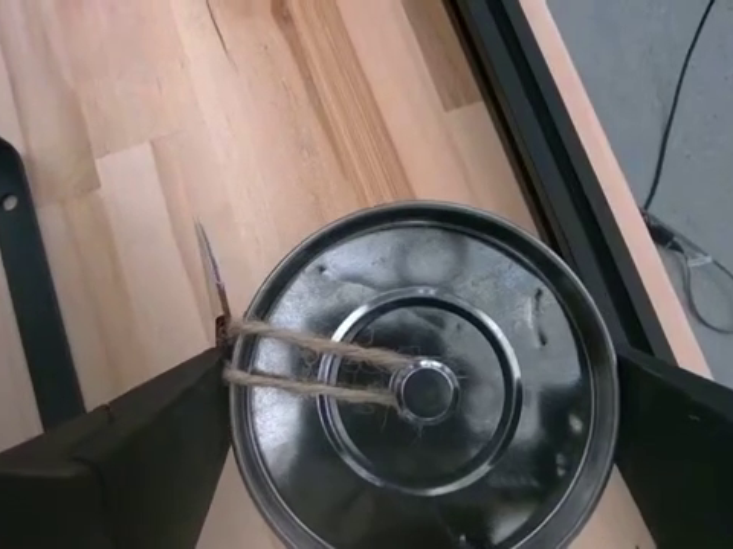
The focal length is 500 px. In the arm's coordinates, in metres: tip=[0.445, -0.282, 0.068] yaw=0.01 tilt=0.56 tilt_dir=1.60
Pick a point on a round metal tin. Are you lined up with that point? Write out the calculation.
Round metal tin: pixel (471, 470)
Where the gripper would land: (415, 362)
Offset right in the image ≈ 0.012 m
Offset up in the image ≈ -0.023 m
Image right, in the arm's axes = (cos(yaw), sin(yaw)) = (cos(0.01), sin(0.01)) = (1.000, 0.010)
Image up, in the arm's axes = (-sin(yaw), cos(yaw)) = (-0.010, 1.000)
Move = offset right * image right + offset up * image up = 0.012 * (1.000, 0.010) + (-0.023) * (-0.010, 1.000) = (0.012, -0.023) m
Target = tip + move = (0.445, -0.282) + (0.012, -0.023) = (0.457, -0.305) m
Length of the move = sqrt(0.012^2 + (-0.023)^2) = 0.026 m
Lined up (within 0.02 m)? 0.026 >= 0.02, so no
